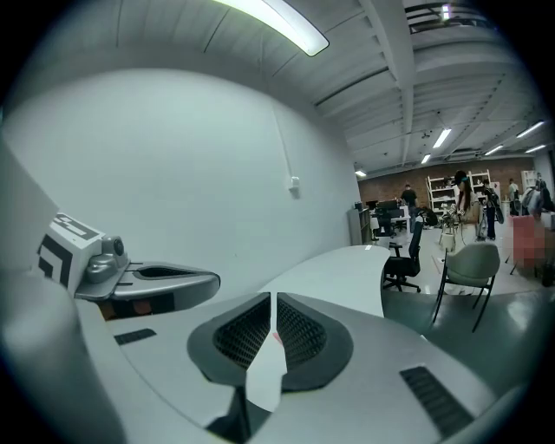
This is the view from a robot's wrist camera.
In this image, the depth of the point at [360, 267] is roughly 657mm.
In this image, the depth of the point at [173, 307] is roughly 88mm.
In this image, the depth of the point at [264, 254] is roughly 730mm.
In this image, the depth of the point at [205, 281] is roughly 124mm.
